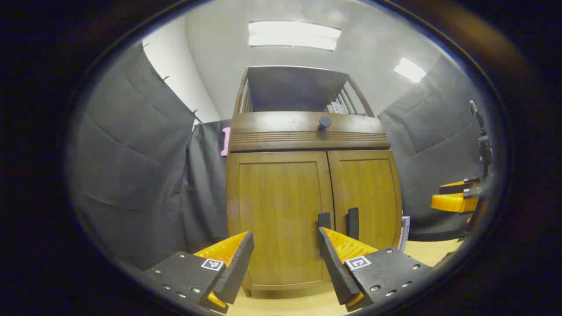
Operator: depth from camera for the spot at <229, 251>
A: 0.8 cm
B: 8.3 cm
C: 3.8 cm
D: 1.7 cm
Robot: B
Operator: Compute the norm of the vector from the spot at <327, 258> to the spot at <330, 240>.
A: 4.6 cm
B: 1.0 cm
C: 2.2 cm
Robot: C
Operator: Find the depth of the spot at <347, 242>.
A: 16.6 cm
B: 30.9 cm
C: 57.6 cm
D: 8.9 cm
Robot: D
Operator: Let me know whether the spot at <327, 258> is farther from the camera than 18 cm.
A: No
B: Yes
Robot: A
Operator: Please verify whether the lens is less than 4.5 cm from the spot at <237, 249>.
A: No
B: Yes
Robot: A
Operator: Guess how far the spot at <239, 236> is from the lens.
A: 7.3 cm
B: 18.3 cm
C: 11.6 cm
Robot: C
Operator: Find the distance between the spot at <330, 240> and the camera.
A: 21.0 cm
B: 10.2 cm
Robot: B
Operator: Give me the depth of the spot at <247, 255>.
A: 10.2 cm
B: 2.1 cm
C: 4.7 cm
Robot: A
